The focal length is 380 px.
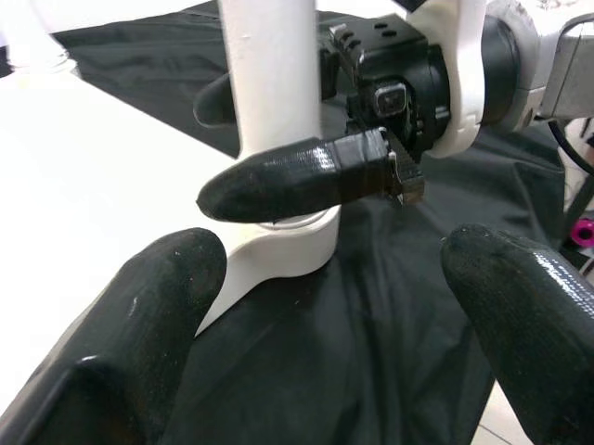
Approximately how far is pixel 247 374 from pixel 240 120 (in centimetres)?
11.6

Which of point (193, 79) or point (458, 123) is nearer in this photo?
point (458, 123)

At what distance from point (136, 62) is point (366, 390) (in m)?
0.452

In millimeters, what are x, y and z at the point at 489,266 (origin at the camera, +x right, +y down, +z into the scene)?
(41, 10, 79)

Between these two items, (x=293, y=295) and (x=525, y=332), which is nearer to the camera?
(x=525, y=332)

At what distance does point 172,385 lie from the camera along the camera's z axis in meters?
0.070

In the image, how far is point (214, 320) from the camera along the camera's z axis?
193 mm

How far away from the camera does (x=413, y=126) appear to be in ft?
0.479

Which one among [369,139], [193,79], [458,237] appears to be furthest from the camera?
[193,79]

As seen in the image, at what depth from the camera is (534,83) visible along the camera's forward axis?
15.2cm

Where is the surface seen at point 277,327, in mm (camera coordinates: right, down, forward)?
(-11, 54, 189)

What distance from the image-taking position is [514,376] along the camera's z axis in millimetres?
72

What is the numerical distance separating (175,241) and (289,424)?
11.0cm

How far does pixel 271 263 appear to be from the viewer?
7.79 inches

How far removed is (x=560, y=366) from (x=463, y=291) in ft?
0.101

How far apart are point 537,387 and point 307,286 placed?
0.147 meters

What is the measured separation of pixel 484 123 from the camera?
16.3 centimetres

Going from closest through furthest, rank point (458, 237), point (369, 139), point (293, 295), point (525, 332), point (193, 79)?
1. point (525, 332)
2. point (458, 237)
3. point (369, 139)
4. point (293, 295)
5. point (193, 79)

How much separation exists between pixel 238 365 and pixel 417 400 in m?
0.082

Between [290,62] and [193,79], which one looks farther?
[193,79]

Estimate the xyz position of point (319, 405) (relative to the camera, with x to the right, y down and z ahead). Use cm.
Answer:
(0.9, 7.9, 16.0)

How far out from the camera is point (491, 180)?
261 mm

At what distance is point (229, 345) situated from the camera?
182 millimetres
